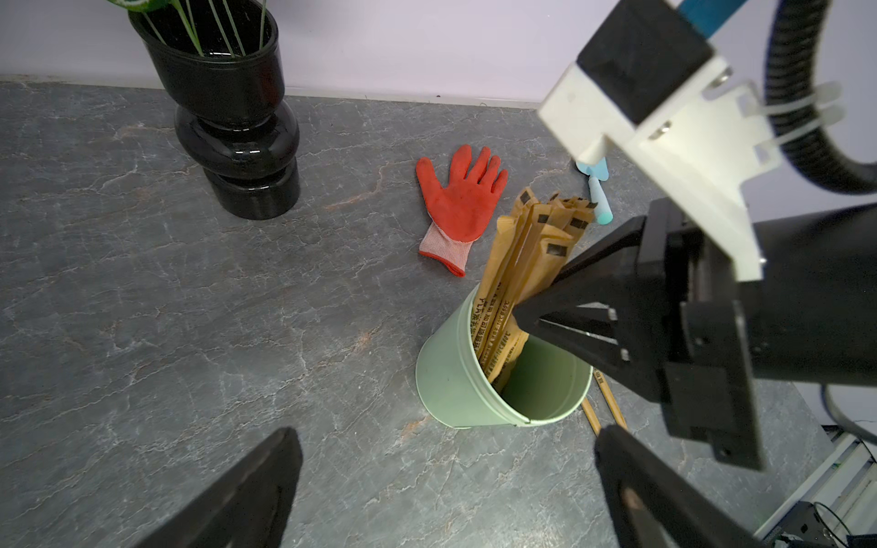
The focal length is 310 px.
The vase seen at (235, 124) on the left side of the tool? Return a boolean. true
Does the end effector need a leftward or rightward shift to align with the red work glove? With respect to the fingers, the red work glove is located on the right.
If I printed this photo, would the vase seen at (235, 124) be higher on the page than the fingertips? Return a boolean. True.
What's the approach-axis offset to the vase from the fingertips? The gripper's remaining advance to be level with the vase is 222 millimetres.
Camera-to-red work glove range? The distance from the camera to the red work glove is 450 millimetres.
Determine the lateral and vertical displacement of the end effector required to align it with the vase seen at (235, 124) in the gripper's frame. Aligning the claw with the vase seen at (235, 124) in the gripper's frame takes 175 millimetres left and 73 millimetres up.
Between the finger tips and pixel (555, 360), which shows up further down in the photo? The finger tips are further down in the photo.
